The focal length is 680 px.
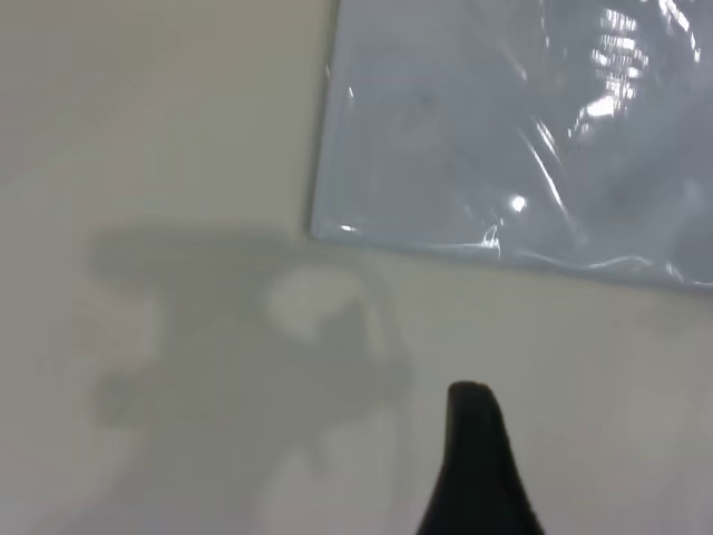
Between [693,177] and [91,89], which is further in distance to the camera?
[693,177]

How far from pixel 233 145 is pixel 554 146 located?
0.580 ft

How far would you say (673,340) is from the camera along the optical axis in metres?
0.403

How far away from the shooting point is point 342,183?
0.363 meters

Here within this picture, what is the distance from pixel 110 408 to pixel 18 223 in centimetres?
9.9

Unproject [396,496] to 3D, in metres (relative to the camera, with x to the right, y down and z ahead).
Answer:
(0.017, 0.118, 0.367)

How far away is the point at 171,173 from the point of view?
0.344 m

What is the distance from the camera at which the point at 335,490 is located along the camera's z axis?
36.0 centimetres

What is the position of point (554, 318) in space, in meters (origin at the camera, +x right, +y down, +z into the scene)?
(0.108, 0.024, 0.388)

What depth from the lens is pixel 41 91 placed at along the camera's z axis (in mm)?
331

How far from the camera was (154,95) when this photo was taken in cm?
34.3

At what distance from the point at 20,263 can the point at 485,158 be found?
0.797ft

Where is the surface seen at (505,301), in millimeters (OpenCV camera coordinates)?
(79, 15, 383)

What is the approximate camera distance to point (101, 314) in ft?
1.099

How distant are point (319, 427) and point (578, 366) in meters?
0.152

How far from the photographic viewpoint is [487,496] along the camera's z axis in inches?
3.50

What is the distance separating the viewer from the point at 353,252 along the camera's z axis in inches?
14.32

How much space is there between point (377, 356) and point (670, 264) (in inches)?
7.07

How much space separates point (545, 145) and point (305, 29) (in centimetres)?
14.5
